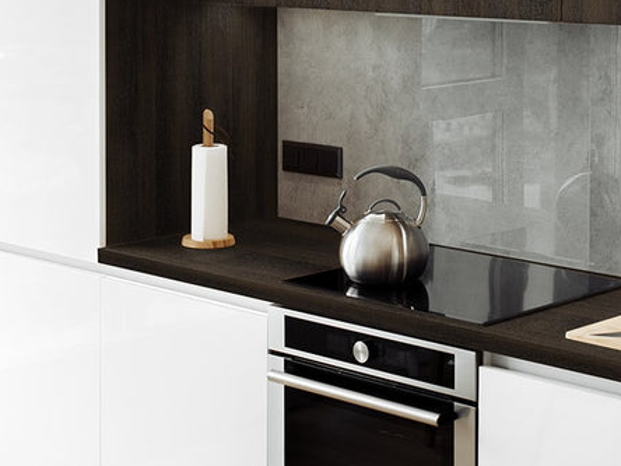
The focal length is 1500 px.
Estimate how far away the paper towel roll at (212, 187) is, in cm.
349.8
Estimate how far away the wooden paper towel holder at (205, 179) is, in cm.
354.5
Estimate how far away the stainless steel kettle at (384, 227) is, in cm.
309.8
